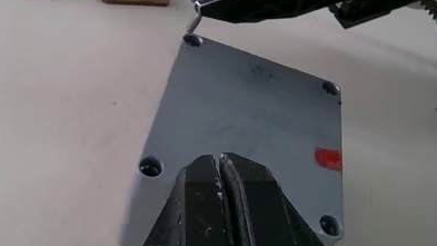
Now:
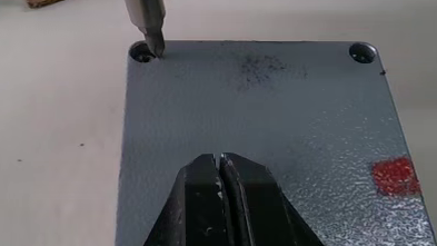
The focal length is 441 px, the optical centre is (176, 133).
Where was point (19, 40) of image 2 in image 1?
[87, 20]
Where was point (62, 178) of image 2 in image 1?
[93, 119]
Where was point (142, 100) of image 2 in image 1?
[183, 65]
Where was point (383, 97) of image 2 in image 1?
[333, 115]
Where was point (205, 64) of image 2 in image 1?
[228, 59]
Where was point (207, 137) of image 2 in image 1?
[218, 98]
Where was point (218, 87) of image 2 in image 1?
[232, 74]
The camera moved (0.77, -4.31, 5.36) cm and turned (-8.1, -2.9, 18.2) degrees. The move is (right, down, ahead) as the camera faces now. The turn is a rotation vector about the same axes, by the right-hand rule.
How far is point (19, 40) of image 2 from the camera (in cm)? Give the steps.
In image 1: (87, 20)
Lens distortion: small
Without the rotation = (87, 20) rotated by (8.1, 2.9, -18.2) degrees = (65, -15)
Parallax in y = -15 - 40 = -55 px
Pixels from centre = -15 - 133 = -148 px
Depth = (focal length · move down - pixels from centre · move ahead) / parallax = (441 · (-4.31) - (-148) · 5.36) / (-55) = (-1900.71 - (-793.28)) / (-55) = -1107.43 / (-55) = 20.1 cm
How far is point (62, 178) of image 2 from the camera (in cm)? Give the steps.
In image 1: (93, 119)
Lens distortion: small
Without the rotation = (93, 119) rotated by (8.1, 2.9, -18.2) degrees = (105, 81)
Parallax in y = 81 - 178 = -97 px
Pixels from centre = 81 - 133 = -52 px
Depth = (focal length · move down - pixels from centre · move ahead) / parallax = (441 · (-4.31) - (-52) · 5.36) / (-97) = (-1900.71 - (-278.72)) / (-97) = -1621.99 / (-97) = 16.7 cm
